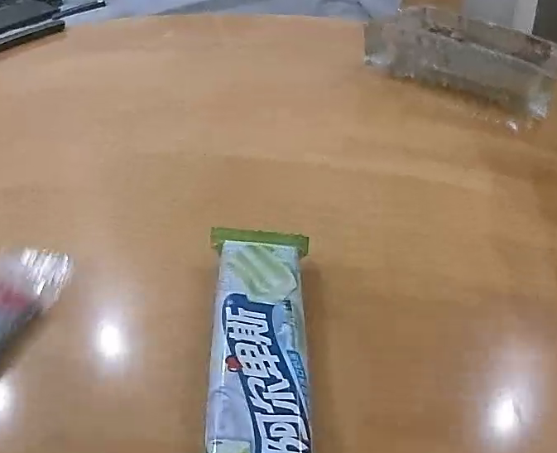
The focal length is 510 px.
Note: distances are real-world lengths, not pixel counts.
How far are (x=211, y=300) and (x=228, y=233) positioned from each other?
0.080 ft

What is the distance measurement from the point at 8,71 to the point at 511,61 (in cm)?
44.5

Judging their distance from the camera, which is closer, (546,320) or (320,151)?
(546,320)

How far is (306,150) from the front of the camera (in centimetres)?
27.8

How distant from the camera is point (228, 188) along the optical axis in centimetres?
24.3

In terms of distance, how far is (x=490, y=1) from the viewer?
1.512 metres

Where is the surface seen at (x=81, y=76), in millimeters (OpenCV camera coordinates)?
(-161, -134, 398)

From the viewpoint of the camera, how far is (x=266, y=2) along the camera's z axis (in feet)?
3.704

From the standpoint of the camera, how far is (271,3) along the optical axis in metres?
1.129

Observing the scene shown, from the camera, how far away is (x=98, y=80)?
0.385 metres

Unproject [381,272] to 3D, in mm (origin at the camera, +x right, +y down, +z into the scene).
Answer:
(40, 17, 196)

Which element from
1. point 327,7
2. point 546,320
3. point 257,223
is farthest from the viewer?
point 327,7

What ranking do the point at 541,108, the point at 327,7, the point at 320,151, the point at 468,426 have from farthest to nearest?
the point at 327,7 > the point at 541,108 > the point at 320,151 > the point at 468,426

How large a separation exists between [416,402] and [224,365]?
6.2 centimetres

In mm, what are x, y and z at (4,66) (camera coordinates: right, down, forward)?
(-277, -184, 464)

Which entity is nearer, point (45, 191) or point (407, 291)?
point (407, 291)

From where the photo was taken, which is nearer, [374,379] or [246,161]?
[374,379]

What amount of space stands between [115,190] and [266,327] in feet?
0.439

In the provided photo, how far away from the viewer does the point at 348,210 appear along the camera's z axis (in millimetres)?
230

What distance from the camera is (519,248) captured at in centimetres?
21.5

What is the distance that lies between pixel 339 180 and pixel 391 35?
18.7cm

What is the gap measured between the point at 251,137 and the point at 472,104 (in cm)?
18.1

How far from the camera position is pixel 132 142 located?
0.935ft
